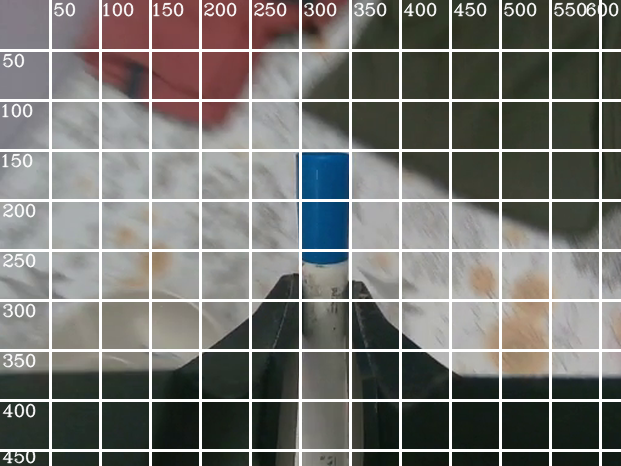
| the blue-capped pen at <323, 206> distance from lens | 13.2 cm. |
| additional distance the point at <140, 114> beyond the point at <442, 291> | 8.6 cm. |
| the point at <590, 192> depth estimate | 34.8 cm. |
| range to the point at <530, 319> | 35.1 cm. |
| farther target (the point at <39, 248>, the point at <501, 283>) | The point at <39, 248>. |
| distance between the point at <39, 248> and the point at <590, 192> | 45.8 cm. |
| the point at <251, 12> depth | 43.1 cm. |
